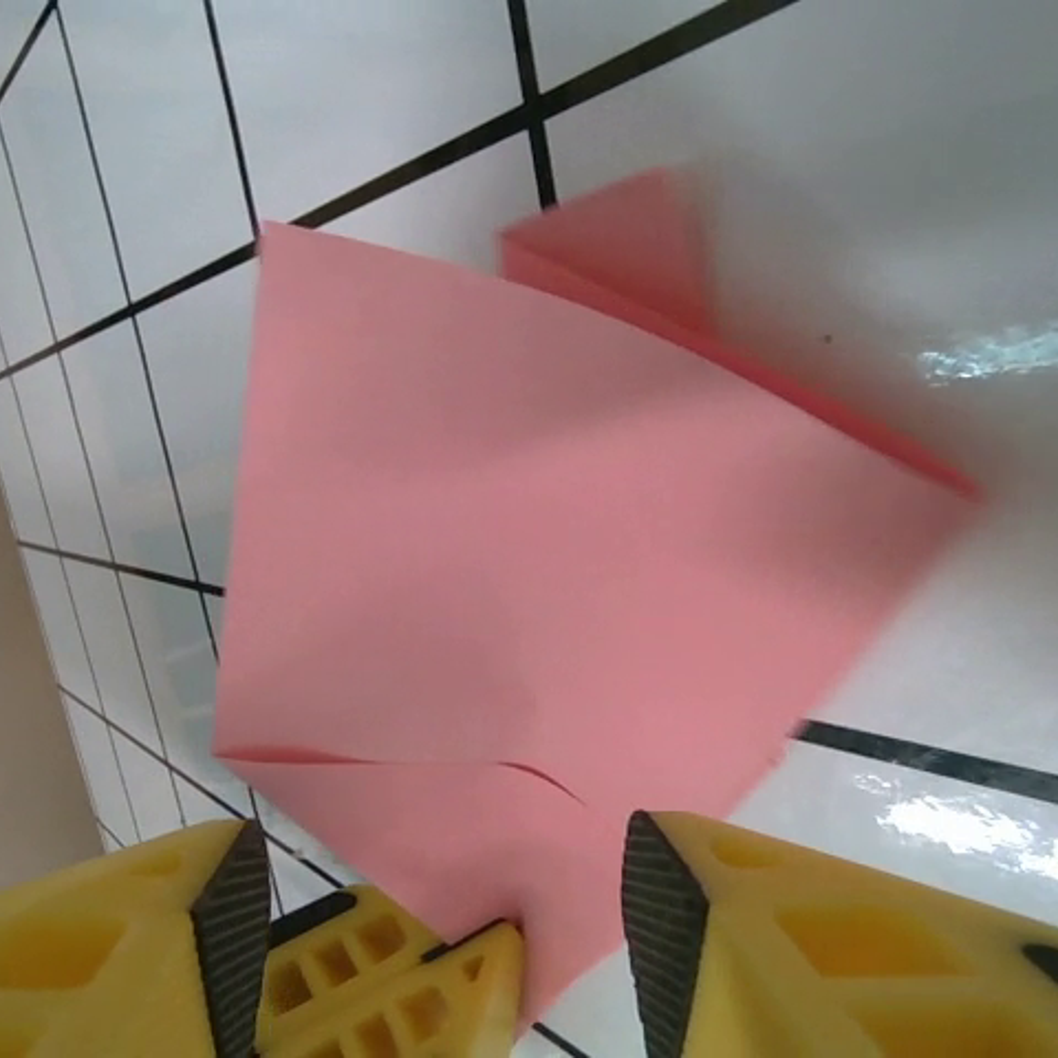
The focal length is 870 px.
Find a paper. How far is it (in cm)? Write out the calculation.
Location: (556, 571)
Edges: (266, 792), (701, 283)
Apparent size = sqrt((701 - 266)**2 + (792 - 283)**2) = 670 px
Physical size ~ 11.5 cm
Depth = focal length * physical size / apparent size = 870 * 11.5 / 670 = 14.9 cm
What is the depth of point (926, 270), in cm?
10.1
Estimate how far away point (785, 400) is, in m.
0.119
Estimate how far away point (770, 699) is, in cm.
13.4
